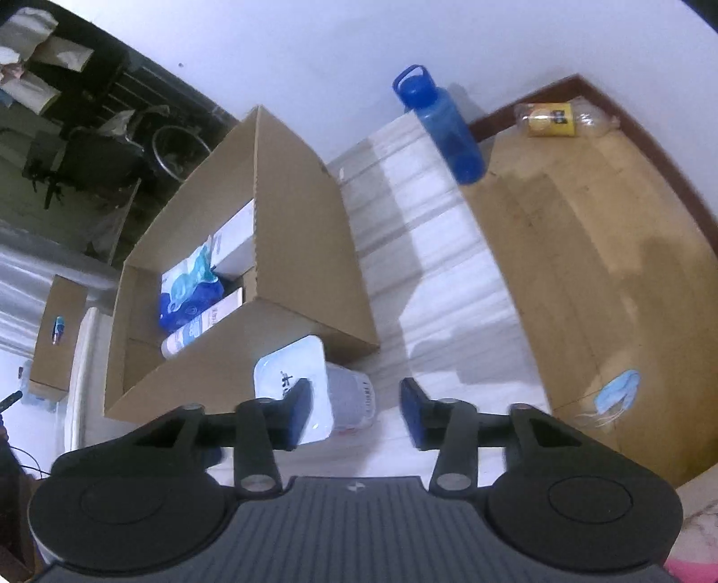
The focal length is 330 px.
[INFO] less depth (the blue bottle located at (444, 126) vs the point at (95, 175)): blue bottle located at (444, 126)
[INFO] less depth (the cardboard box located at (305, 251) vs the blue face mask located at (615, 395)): cardboard box
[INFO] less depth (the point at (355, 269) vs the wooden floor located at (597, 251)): point at (355, 269)
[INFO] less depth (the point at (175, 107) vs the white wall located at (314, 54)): white wall located at (314, 54)
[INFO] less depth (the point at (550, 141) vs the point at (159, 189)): point at (550, 141)
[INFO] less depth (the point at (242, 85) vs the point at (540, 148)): point at (242, 85)
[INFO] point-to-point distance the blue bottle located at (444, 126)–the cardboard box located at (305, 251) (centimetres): 55.0
